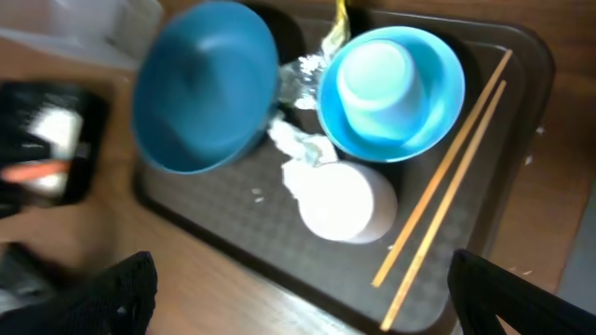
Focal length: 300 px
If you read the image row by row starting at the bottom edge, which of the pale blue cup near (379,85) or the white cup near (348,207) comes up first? The white cup.
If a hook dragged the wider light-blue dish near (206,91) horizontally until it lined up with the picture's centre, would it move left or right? Right.
